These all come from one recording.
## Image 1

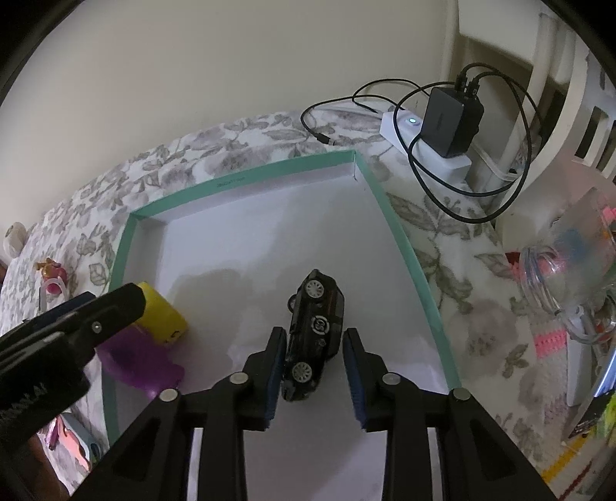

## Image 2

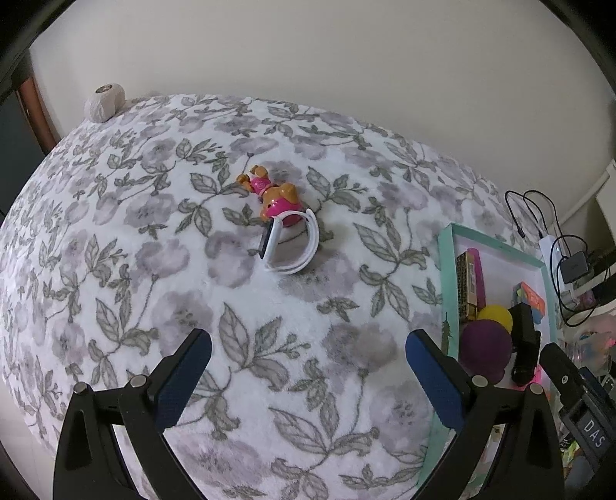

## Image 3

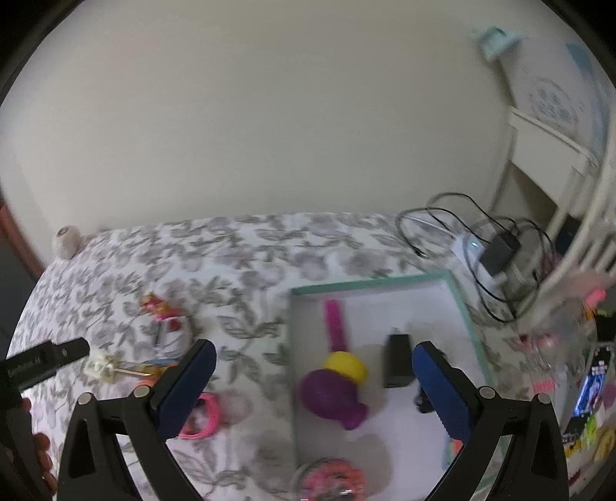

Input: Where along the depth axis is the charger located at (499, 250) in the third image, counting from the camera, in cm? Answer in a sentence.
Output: The charger located at (499, 250) in the third image has a depth from the camera of 26.8cm.
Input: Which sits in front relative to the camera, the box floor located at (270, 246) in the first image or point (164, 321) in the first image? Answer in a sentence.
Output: Looking at the box floor located at (270, 246) in the first image and point (164, 321) in the first image, what sits nearer the lens is point (164, 321) in the first image.
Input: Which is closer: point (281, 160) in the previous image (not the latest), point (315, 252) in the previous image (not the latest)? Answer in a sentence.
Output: Comparing point (281, 160) in the previous image (not the latest) and point (315, 252) in the previous image (not the latest), the smaller distance from the camera belongs to point (315, 252) in the previous image (not the latest).
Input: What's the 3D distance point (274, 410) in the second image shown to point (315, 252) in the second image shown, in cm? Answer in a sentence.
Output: Measured in 3D, the distance from point (274, 410) in the second image shown to point (315, 252) in the second image shown is 13.9cm.
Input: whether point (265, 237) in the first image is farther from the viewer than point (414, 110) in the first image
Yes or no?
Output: No
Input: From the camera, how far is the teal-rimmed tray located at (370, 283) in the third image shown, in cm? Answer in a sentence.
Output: Seen from the camera, the teal-rimmed tray located at (370, 283) in the third image shown lies at a depth of 30.6cm.
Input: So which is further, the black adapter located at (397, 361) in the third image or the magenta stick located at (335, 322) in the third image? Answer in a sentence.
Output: In terms of distance to the camera, between the black adapter located at (397, 361) in the third image and the magenta stick located at (335, 322) in the third image the larger belongs to the magenta stick.
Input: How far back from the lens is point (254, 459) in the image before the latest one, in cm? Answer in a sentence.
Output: From where the picture was taken, point (254, 459) in the image before the latest one is about 14.1cm away.
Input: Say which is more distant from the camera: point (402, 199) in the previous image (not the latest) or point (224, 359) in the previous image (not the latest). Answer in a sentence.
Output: Between point (224, 359) in the previous image (not the latest) and point (402, 199) in the previous image (not the latest), the one that lies farther from the camera is point (402, 199) in the previous image (not the latest).
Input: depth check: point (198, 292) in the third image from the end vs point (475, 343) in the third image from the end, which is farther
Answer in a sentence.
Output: Depth comparison of point (198, 292) in the third image from the end and point (475, 343) in the third image from the end: the farther is point (198, 292) in the third image from the end.
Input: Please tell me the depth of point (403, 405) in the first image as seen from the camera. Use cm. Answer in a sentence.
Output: Looking through the camera, point (403, 405) in the first image is about 6.3cm away.
